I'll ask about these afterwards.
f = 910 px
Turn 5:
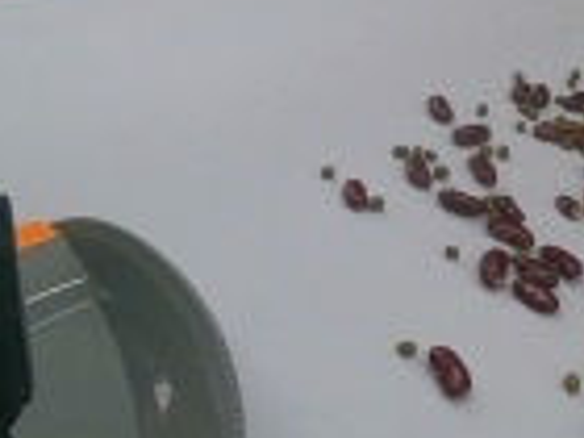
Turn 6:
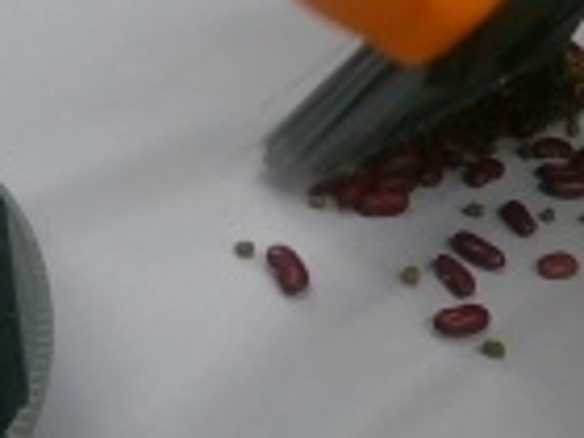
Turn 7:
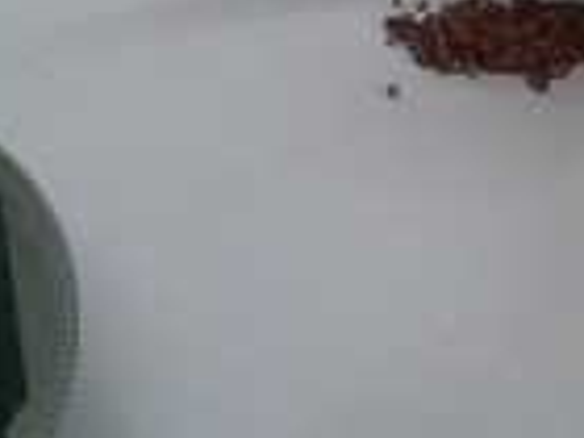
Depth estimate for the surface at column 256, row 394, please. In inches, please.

About 8.2 in.

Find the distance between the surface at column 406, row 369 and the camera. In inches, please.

About 8.7 in.

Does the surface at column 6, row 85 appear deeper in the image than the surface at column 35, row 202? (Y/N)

Y.

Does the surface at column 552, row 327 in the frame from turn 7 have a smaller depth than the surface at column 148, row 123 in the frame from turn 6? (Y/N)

Y.

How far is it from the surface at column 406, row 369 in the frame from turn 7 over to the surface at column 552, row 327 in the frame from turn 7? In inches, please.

About 1.8 in.

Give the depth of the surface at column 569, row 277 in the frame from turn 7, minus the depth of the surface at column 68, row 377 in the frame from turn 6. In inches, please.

1.6 in.

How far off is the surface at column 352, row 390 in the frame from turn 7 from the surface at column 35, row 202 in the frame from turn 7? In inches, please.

About 3.3 in.

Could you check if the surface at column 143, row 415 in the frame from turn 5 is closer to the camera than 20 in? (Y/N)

Y.

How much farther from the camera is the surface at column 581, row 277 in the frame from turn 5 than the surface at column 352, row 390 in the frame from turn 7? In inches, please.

2.7 in.

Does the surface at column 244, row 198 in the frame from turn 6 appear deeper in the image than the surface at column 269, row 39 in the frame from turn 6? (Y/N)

N.

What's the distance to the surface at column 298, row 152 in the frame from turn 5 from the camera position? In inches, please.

About 12.9 in.

